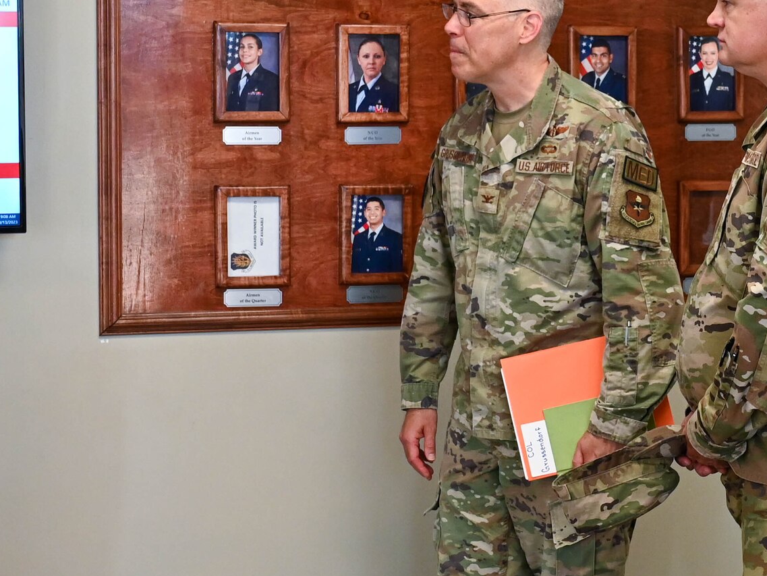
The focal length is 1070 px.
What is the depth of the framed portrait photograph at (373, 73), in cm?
288.7
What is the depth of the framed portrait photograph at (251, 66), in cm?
283.4
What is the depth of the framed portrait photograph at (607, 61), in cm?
297.1
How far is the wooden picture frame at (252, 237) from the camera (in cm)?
284.2
